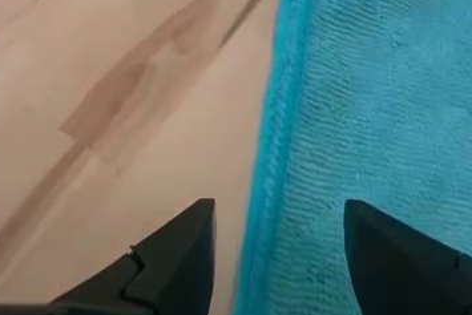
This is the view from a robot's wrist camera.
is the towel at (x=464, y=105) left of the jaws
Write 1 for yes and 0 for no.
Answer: 0
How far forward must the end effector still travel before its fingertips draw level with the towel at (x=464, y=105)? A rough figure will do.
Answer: Looks like 43 millimeters.
